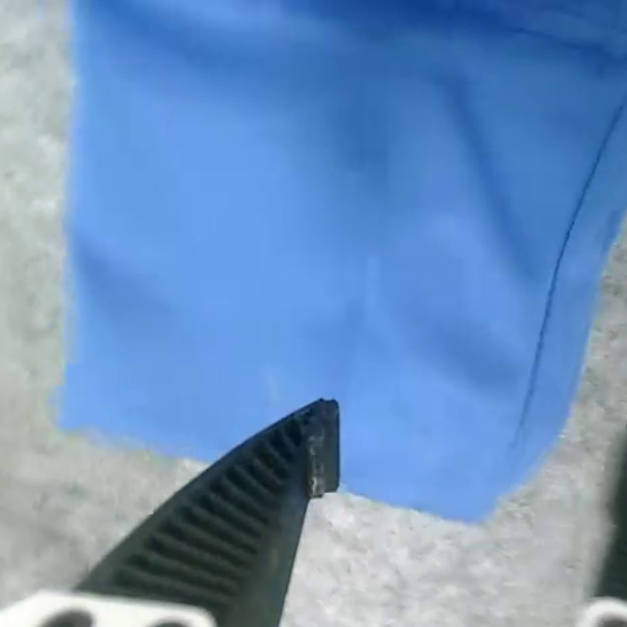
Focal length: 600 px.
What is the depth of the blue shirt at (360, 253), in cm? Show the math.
Physical size ≈ 16.2 cm
Opposite edges: (67, 247), (604, 259)
Apparent size = √((604 - 67)² + (259 - 247)²) = 537 px
Distance = focal length × physical size / apparent size = 600 × 16.2 / 537 = 18.1 cm
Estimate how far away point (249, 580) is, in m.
0.09
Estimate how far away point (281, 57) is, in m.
0.16
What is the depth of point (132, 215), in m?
0.18
